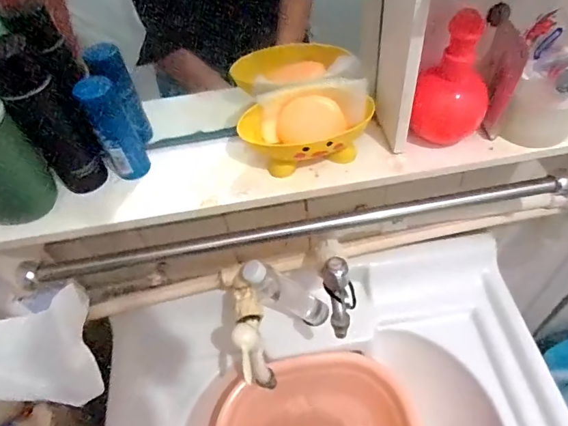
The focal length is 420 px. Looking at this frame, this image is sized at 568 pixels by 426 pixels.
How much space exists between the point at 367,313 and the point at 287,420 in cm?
21.0

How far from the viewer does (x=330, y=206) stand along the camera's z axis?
0.567 m

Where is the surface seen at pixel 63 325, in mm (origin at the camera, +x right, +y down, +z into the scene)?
(-125, 64, 249)

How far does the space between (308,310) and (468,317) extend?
248 mm

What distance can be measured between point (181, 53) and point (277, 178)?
55.5 centimetres

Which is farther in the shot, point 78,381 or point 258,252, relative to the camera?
point 258,252

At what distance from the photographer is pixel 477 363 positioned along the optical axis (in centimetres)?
61.2

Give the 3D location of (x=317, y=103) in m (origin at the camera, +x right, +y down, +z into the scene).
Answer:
(0.032, -0.103, 0.396)

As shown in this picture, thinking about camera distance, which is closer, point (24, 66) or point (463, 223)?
point (24, 66)

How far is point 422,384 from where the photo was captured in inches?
25.16

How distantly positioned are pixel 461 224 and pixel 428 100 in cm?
27.3

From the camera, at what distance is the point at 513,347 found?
1.963ft

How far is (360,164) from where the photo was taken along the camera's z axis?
39.8 centimetres

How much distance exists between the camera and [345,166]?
39.9 cm

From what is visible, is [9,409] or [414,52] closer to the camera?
[414,52]

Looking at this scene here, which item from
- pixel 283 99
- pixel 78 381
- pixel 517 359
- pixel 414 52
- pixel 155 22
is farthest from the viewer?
pixel 155 22

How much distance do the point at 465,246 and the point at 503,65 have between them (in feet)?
1.156

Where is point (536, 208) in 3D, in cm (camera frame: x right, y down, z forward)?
(35.5, -0.6, 57.7)

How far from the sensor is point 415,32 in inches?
12.14

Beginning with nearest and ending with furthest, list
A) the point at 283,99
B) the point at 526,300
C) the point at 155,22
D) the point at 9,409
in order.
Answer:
the point at 283,99 → the point at 9,409 → the point at 155,22 → the point at 526,300

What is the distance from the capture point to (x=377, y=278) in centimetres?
67.2

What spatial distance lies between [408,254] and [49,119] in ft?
1.710

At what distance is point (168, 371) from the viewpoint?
61.6 cm
